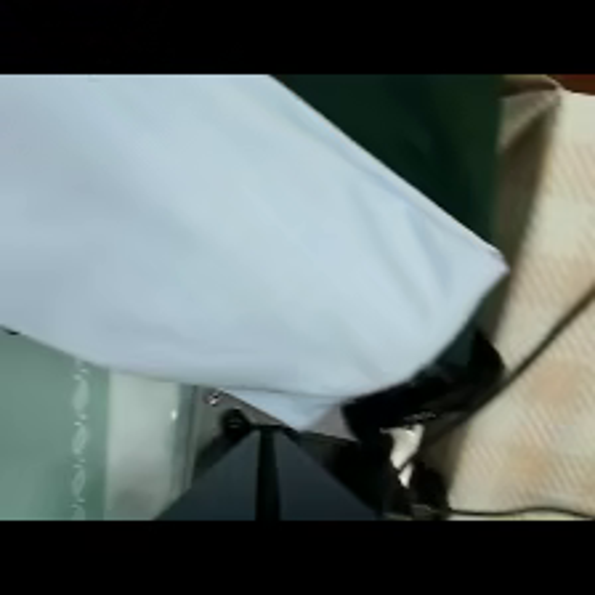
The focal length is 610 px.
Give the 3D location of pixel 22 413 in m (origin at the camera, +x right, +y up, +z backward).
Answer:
(-0.164, -0.057, -0.424)

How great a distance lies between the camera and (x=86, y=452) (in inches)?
17.41

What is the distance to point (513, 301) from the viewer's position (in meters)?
0.437

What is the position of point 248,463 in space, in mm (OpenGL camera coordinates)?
(-3, -36, -166)

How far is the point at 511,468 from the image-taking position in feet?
1.595

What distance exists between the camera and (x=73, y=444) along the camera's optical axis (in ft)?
1.438

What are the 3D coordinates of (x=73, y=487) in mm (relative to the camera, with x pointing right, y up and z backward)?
(-137, -116, -450)

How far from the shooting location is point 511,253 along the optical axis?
424 millimetres

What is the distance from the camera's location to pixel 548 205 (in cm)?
41.5

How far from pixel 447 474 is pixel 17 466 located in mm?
327

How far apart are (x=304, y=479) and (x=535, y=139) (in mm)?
340

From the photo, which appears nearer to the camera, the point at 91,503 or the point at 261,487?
the point at 261,487

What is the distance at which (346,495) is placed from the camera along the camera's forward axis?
0.472ft

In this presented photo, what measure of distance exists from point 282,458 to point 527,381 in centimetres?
35.0

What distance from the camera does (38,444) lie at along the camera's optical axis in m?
0.434

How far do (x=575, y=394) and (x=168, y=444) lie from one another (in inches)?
12.22

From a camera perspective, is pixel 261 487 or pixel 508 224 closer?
pixel 261 487

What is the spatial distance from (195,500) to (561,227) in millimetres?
375

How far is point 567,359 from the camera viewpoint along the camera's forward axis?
0.456 m

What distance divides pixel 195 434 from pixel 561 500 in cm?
30.7

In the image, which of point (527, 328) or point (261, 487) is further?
point (527, 328)
